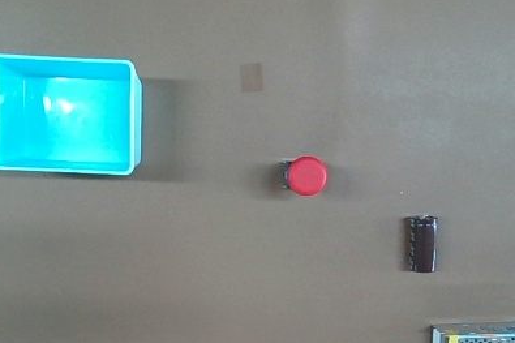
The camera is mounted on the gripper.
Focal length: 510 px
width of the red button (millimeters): 38
